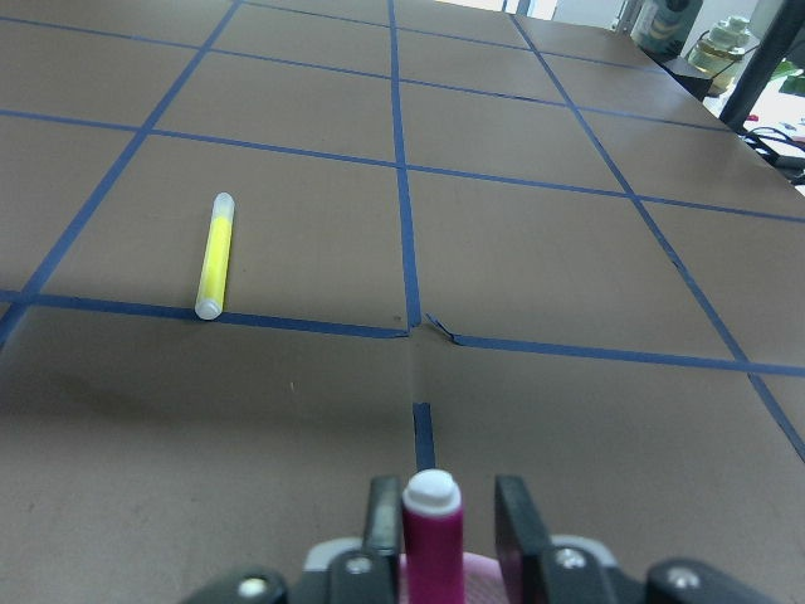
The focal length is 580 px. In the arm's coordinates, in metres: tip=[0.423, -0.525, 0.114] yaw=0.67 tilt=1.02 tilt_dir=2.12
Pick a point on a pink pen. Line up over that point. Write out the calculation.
Pink pen: pixel (432, 496)
Spot straight below the gripper: below the image
Gap right in the image ≈ -0.010 m
Gap up in the image ≈ -0.011 m (as if seen from straight overhead; perspective puts the point's pixel above the landing spot)
Image right, in the arm's axes = (cos(yaw), sin(yaw)) = (cos(0.67), sin(0.67)) = (0.784, 0.621)
Image up, in the arm's axes = (-sin(yaw), cos(yaw)) = (-0.621, 0.784)
Move = gap right × image right + gap up × image up = -0.010 × (0.784, 0.621) + (-0.011) × (-0.621, 0.784) = (-0.001, -0.015) m
Goal = tip + move = (0.423, -0.525) + (-0.001, -0.015) = (0.422, -0.540) m
Distance to move = √((-0.001)² + (-0.015)²) = 0.015 m
Lined up before moving (within 0.02 m)? 0.015 < 0.02, so yes
